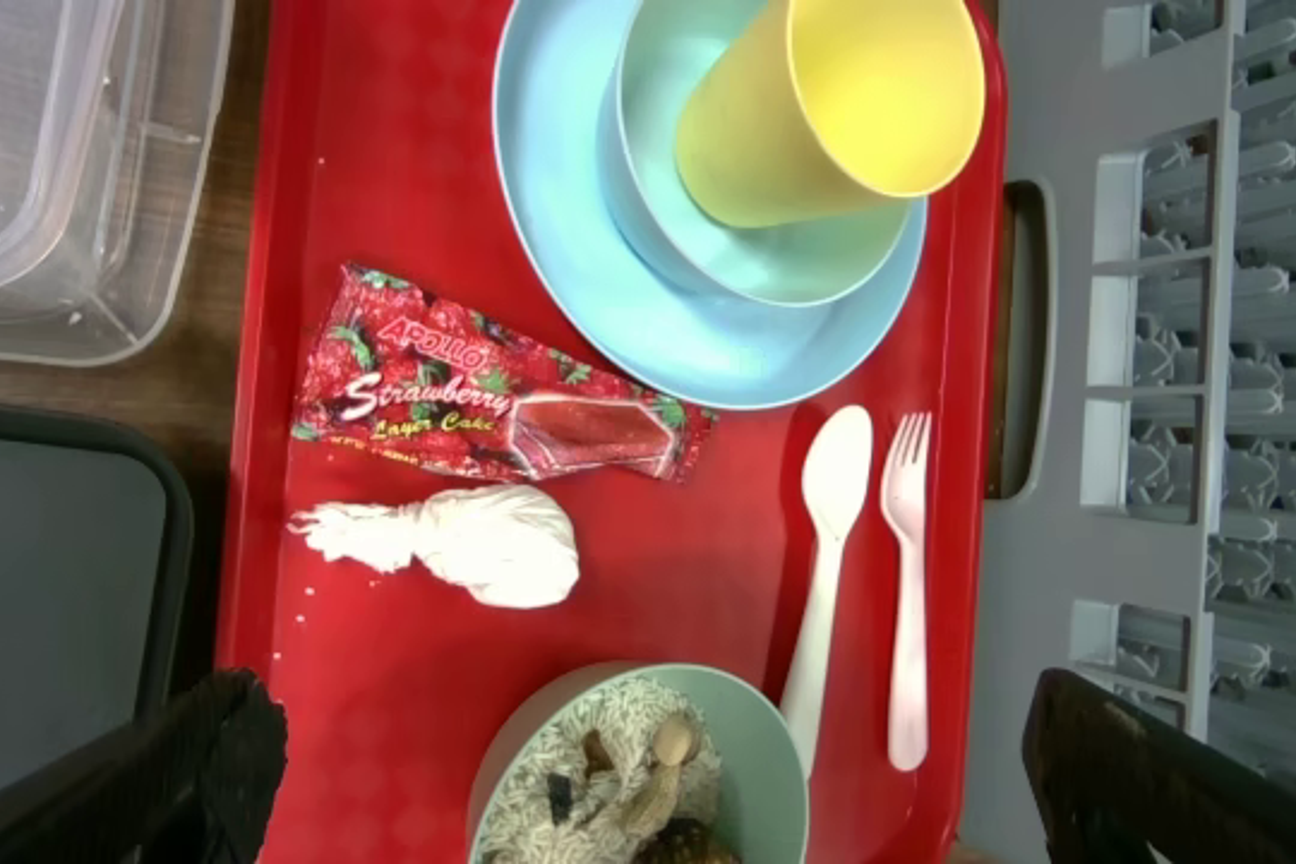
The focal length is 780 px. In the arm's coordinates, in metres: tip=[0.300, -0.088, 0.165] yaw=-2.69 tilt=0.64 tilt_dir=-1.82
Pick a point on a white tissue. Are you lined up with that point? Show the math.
White tissue: at (490, 536)
Going straight down, the gripper lands at: (427, 551)
Gap right in the picture: about 0.018 m
Gap up in the picture: about 0.005 m
Picture right, in the arm's axes = (cos(yaw), sin(yaw)) = (cos(-2.69), sin(-2.69)) = (-0.900, -0.436)
Picture up, in the arm's axes = (-sin(yaw), cos(yaw)) = (0.436, -0.900)
Move = gap right * picture right + gap up * picture up = 0.018 * (-0.900, -0.436) + 0.005 * (0.436, -0.900) = (-0.014, -0.012) m
Goal = tip + move = (0.300, -0.088) + (-0.014, -0.012) = (0.286, -0.100) m
Length of the move = sqrt((-0.014)^2 + (-0.012)^2) = 0.018 m
Lined up (within 0.02 m)? 0.018 < 0.02, so yes
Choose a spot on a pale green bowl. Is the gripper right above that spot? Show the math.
Pale green bowl: at (762, 812)
Going straight down, the gripper lands at: (427, 551)
Gap right in the picture: about 0.118 m
Gap up in the picture: about -0.098 m
Picture right, in the arm's axes = (cos(yaw), sin(yaw)) = (cos(-2.69), sin(-2.69)) = (-0.900, -0.436)
Picture up, in the arm's axes = (-sin(yaw), cos(yaw)) = (0.436, -0.900)
Move = gap right * picture right + gap up * picture up = 0.118 * (-0.900, -0.436) + (-0.098) * (0.436, -0.900) = (-0.149, 0.037) m
Goal = tip + move = (0.300, -0.088) + (-0.149, 0.037) = (0.151, -0.051) m
Length of the move = sqrt((-0.149)^2 + 0.037^2) = 0.154 m
Lined up (within 0.02 m)? 0.154 >= 0.02, so no
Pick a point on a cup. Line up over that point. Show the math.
Cup: at (822, 85)
Going straight down, the gripper lands at: (427, 551)
Gap right in the picture: about 0.108 m
Gap up in the picture: about 0.147 m
Picture right, in the arm's axes = (cos(yaw), sin(yaw)) = (cos(-2.69), sin(-2.69)) = (-0.900, -0.436)
Picture up, in the arm's axes = (-sin(yaw), cos(yaw)) = (0.436, -0.900)
Move = gap right * picture right + gap up * picture up = 0.108 * (-0.900, -0.436) + 0.147 * (0.436, -0.900) = (-0.033, -0.179) m
Goal = tip + move = (0.300, -0.088) + (-0.033, -0.179) = (0.267, -0.267) m
Length of the move = sqrt((-0.033)^2 + (-0.179)^2) = 0.182 m
Lined up before the move (within 0.02 m)? 0.182 >= 0.02, so no
